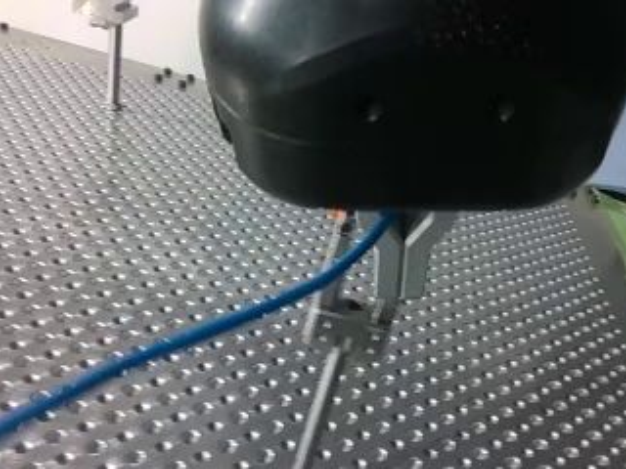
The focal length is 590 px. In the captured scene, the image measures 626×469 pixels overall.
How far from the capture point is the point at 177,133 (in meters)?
0.629

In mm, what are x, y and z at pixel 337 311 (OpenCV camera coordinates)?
(9, 29, 224)

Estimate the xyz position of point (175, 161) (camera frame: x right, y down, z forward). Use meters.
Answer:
(-0.130, -0.069, 0.578)

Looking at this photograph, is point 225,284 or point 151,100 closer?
point 225,284

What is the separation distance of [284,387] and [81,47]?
0.610 m

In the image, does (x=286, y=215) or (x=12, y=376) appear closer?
(x=12, y=376)

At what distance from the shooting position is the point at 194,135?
2.086 feet

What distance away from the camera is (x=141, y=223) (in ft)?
1.552

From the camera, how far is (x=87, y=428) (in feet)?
1.011

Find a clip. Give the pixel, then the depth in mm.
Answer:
(345, 317), 223 mm

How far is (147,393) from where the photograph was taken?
13.02 inches

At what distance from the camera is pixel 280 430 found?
325mm

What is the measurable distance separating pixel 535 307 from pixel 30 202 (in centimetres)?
40.6

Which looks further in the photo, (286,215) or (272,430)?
(286,215)

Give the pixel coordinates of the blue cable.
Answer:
(178, 342)

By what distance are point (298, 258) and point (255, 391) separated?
0.148 meters

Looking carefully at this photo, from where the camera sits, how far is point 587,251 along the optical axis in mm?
599

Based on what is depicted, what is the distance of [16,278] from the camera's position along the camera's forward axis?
39.1 centimetres

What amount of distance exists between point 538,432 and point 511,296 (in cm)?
15.5
